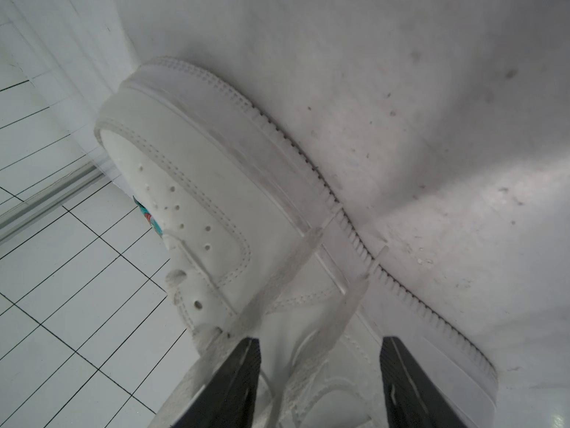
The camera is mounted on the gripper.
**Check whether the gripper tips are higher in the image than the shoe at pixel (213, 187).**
No.

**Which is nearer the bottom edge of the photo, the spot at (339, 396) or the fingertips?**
The spot at (339, 396).

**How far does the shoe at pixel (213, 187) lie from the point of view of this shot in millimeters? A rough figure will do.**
102 mm.

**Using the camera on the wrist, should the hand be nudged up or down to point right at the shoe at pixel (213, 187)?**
Up.

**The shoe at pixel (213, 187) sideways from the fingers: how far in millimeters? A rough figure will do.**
Left 45 mm.

